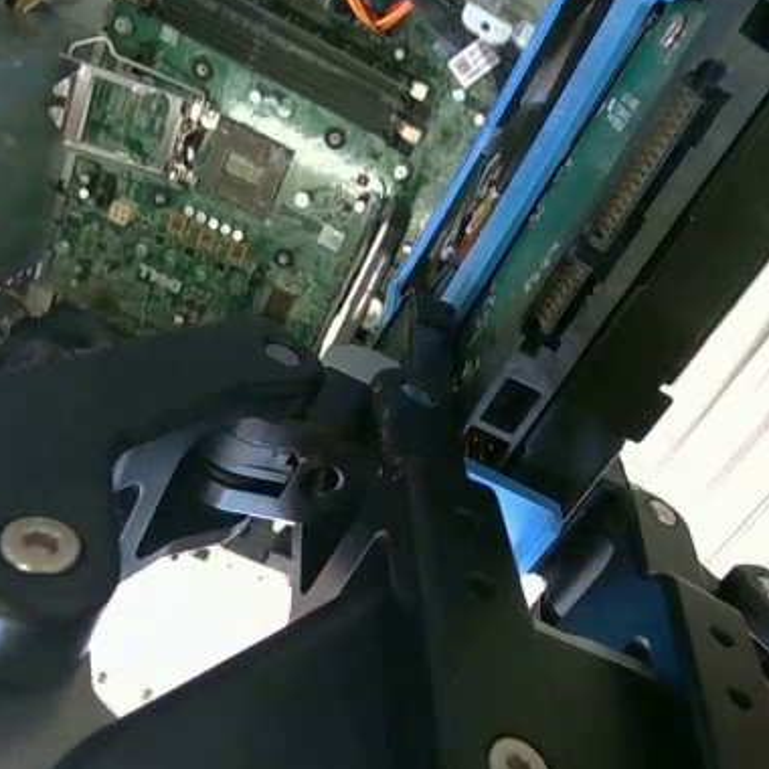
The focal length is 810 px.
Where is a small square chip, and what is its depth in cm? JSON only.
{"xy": [241, 162], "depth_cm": 43.3}
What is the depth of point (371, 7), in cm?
36.5
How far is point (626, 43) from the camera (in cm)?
12.6
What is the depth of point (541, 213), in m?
0.137
